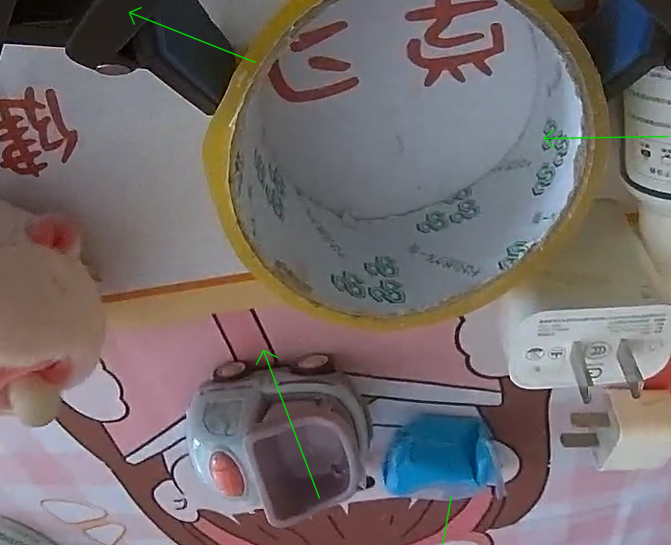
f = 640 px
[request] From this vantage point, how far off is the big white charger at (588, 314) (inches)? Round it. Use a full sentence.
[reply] Along the camera's viewing axis, the big white charger at (588, 314) is 6 in out.
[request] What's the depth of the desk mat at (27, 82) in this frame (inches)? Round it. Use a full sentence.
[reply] The distance between the lens and the desk mat at (27, 82) is 6 in.
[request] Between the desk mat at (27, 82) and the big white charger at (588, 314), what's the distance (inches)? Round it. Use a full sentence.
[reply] A straight line from the desk mat at (27, 82) to the big white charger at (588, 314) would be 6 in long.
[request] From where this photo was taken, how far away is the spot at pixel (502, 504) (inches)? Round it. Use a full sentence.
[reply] The spot at pixel (502, 504) has a depth from the camera of 11 in.
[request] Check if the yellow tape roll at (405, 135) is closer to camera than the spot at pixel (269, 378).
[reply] yes
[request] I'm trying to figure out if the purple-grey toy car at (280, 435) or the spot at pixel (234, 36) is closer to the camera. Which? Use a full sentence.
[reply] For the purple-grey toy car at (280, 435) versus the spot at pixel (234, 36), closer to the camera is the spot at pixel (234, 36).
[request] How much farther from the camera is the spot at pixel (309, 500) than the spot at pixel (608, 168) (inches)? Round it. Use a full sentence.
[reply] The offset in depth of the spot at pixel (309, 500) relative to the spot at pixel (608, 168) is 1 in.
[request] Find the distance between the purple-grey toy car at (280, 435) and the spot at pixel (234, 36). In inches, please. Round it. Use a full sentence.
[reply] The spot at pixel (234, 36) lies at a distance from the purple-grey toy car at (280, 435) of about 4 in.
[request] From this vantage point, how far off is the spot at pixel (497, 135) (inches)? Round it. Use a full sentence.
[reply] Along the camera's viewing axis, the spot at pixel (497, 135) is 7 in out.
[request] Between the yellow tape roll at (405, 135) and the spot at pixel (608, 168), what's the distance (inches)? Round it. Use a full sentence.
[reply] A string stretched from the yellow tape roll at (405, 135) to the spot at pixel (608, 168) would measure 2 in.
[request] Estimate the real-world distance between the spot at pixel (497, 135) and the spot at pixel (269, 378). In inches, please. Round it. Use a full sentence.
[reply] The distance of the spot at pixel (497, 135) from the spot at pixel (269, 378) is about 4 in.
